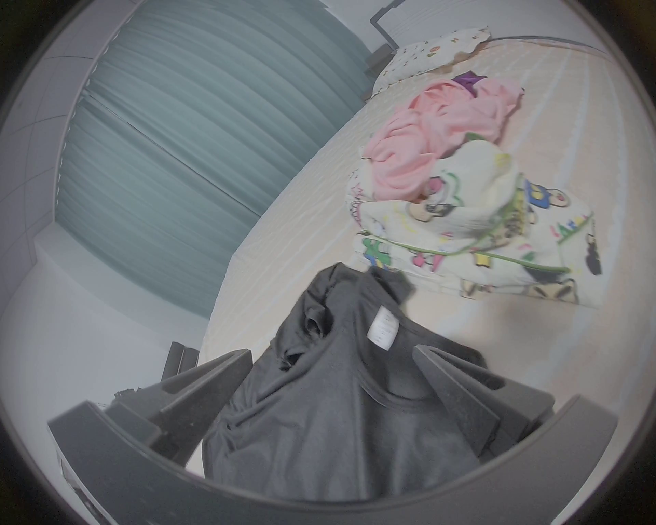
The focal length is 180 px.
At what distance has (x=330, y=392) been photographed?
160 millimetres

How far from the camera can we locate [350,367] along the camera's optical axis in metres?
0.153

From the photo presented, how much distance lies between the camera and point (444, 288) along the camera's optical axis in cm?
13.7

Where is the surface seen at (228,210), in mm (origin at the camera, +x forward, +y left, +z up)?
(1399, 869, 460)

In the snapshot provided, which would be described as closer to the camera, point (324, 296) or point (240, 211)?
point (324, 296)

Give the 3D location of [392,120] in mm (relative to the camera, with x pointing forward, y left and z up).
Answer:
(171, -79, 173)

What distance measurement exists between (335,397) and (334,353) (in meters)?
0.045

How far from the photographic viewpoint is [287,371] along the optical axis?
8.90 inches

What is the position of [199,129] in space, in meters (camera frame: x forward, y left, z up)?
(0.957, 0.971, 1.016)

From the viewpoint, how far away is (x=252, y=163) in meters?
1.235

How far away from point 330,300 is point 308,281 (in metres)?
0.091

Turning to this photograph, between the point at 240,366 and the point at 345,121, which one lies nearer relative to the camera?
the point at 240,366

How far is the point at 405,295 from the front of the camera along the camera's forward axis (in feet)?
0.532

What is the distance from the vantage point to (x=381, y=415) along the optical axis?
0.387 feet

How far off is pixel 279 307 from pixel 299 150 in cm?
135.6

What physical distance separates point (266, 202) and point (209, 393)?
1585 mm

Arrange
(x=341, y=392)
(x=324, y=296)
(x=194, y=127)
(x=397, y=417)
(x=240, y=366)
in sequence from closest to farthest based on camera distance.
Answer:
1. (x=240, y=366)
2. (x=397, y=417)
3. (x=341, y=392)
4. (x=324, y=296)
5. (x=194, y=127)

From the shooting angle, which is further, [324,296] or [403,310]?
[324,296]

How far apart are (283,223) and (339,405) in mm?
593

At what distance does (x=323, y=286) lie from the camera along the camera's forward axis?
254 mm

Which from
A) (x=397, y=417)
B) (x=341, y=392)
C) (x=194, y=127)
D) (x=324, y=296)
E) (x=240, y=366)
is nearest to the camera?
(x=240, y=366)

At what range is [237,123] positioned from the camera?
1026mm
